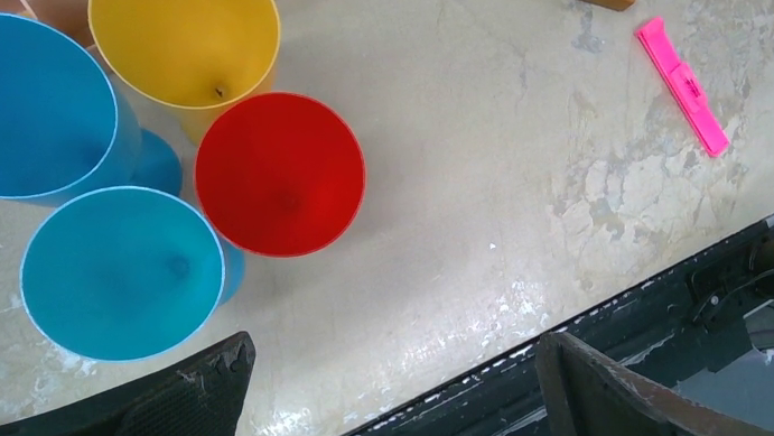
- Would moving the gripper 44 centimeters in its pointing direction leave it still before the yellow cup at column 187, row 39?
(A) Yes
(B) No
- (B)
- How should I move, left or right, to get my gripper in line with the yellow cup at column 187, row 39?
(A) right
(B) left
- (B)
